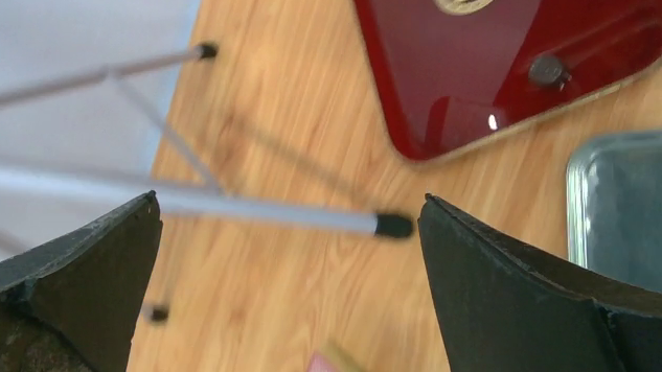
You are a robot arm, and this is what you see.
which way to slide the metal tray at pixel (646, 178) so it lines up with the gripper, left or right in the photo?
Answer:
Left
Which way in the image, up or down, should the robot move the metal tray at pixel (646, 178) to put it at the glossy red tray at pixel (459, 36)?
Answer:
Up
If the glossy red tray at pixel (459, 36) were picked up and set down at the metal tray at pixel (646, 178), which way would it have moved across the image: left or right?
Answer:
Right
